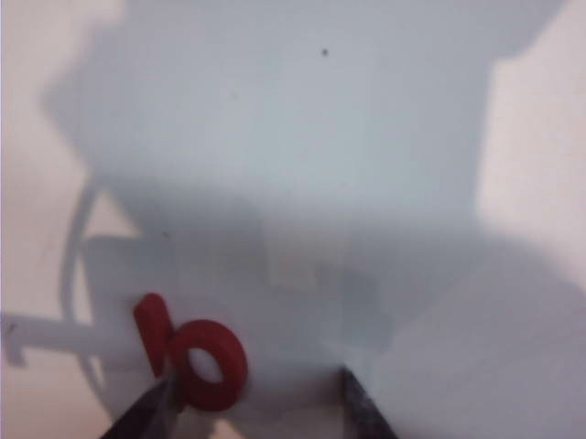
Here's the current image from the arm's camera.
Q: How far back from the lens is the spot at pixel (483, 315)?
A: Approx. 9cm
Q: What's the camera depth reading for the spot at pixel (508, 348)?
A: Approx. 9cm
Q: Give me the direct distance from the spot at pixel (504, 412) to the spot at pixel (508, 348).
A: Approx. 2cm
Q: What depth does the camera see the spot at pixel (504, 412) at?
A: Approx. 9cm
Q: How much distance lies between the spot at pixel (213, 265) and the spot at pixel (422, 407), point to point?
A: Approx. 6cm
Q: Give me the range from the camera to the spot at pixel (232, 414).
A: Approx. 11cm
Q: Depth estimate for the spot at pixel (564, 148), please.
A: Approx. 7cm
